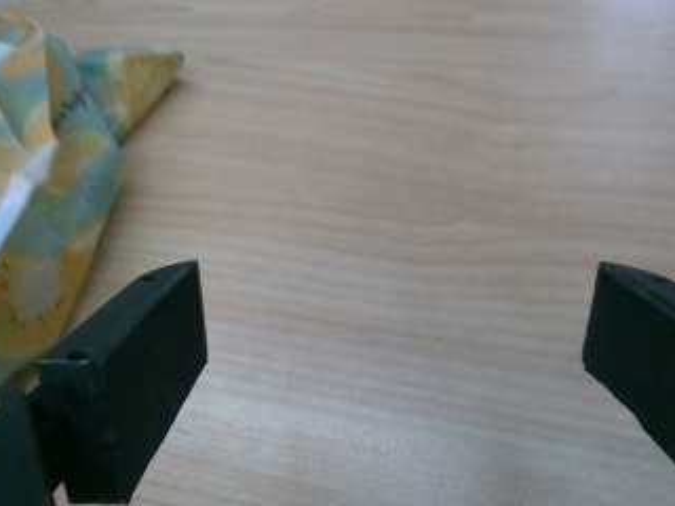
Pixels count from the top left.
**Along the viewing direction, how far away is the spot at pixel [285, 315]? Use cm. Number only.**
16

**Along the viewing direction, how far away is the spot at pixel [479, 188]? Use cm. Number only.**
19

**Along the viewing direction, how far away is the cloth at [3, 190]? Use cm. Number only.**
14

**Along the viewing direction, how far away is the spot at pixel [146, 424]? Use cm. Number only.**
7

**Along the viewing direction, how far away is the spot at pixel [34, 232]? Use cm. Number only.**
15

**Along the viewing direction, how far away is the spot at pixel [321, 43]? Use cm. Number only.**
26

